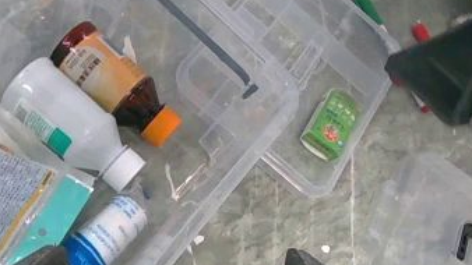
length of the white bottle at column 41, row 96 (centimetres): 10
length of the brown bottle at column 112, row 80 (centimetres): 10
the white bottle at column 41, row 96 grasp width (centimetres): 4
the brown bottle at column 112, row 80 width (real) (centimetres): 4
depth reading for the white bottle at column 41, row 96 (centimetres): 36
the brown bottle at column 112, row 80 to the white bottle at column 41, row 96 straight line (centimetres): 5
